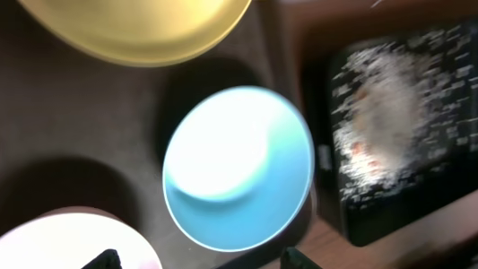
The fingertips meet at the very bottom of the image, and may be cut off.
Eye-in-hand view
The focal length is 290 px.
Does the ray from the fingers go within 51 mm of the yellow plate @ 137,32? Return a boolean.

false

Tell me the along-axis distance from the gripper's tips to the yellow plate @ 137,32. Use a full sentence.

Along the gripper's pointing direction, the yellow plate @ 137,32 lies ahead of the fingertips by 160 mm.

